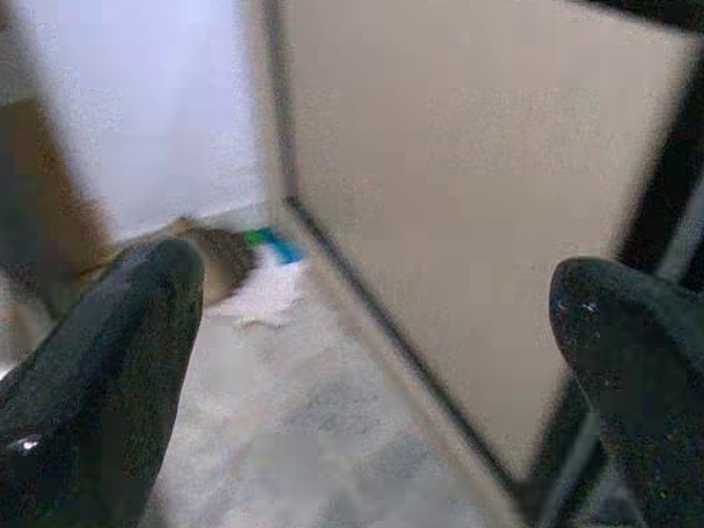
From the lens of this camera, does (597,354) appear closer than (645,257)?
Yes

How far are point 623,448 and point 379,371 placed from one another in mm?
959

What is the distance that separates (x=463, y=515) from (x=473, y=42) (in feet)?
2.203

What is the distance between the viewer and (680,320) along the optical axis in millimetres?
72

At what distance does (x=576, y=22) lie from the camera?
16.42 inches

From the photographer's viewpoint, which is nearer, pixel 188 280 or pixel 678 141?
pixel 188 280

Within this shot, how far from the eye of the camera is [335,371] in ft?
3.371

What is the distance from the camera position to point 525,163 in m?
0.520

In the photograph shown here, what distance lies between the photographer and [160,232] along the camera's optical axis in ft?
3.929

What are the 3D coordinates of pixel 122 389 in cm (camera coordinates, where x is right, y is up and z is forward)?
(-2.7, -1.5, 6.6)

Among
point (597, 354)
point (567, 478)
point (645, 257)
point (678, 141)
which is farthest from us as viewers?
point (567, 478)

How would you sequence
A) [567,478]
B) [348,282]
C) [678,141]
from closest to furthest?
[678,141] < [567,478] < [348,282]

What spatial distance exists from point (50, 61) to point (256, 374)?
65.7cm

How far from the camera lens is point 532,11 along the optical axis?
0.450 metres

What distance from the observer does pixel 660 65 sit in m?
0.371

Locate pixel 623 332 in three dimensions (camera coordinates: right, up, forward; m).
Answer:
(0.039, -0.010, 0.080)

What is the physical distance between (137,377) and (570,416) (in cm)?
59.3

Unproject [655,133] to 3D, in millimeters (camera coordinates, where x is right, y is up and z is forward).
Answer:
(217, 93, 391)

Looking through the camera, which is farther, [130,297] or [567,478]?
[567,478]

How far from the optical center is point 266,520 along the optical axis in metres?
0.835

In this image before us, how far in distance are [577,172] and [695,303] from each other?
0.424m

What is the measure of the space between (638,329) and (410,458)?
2.894 feet

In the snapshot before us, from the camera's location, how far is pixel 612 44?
39.6cm
